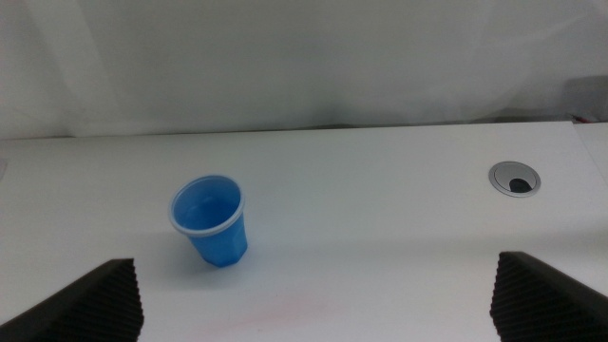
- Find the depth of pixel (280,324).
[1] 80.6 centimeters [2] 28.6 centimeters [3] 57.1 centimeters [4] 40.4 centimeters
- 4
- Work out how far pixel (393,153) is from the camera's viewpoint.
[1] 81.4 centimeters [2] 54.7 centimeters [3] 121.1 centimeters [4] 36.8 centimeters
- 2
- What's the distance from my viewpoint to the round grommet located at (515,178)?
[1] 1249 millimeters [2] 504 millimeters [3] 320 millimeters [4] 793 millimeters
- 2
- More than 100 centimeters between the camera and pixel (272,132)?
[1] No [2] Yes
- 1
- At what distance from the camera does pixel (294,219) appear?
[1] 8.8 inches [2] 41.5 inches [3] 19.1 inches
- 3
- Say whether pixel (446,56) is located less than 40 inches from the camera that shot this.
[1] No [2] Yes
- 2
